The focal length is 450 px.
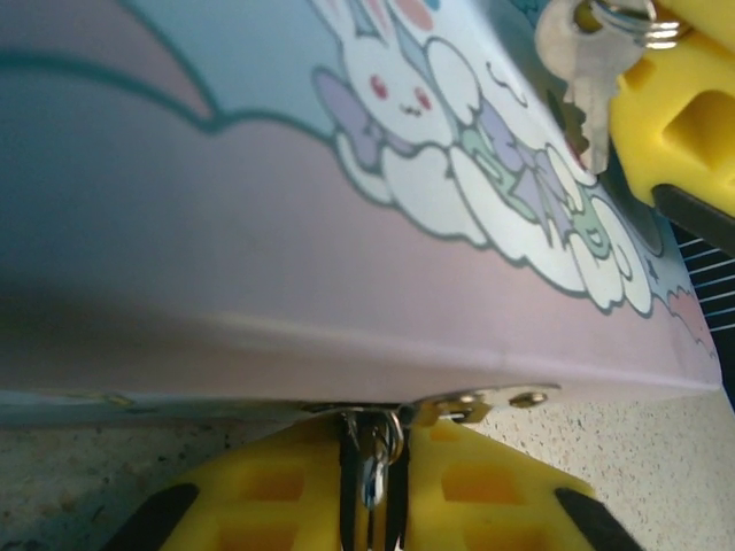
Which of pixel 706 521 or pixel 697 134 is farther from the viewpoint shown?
pixel 706 521

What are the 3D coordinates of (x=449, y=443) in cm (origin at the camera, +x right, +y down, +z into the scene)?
(1.4, 2.9, 7.6)

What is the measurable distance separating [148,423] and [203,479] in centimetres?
2.6

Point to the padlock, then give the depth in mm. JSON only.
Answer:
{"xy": [366, 459], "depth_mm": 66}

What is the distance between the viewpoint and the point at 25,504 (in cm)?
6.9

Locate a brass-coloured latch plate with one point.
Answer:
(494, 402)

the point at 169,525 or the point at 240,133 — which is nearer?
the point at 240,133

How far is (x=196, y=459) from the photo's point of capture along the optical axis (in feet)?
0.288

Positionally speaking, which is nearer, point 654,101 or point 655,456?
point 654,101

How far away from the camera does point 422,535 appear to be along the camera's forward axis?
5.6cm

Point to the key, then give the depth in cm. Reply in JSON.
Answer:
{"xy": [582, 71], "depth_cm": 6.3}

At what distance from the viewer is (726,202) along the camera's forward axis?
6.9 centimetres

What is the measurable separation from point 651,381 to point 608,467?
0.607 feet

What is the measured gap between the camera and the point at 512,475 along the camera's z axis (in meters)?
0.068

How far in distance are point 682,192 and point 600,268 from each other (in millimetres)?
24

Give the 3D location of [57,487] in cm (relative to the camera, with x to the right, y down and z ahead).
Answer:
(-5.0, 3.4, 7.2)

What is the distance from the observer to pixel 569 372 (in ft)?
0.157

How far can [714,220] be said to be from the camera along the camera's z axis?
0.072 metres

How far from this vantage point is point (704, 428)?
0.365 m

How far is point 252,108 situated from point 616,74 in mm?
55
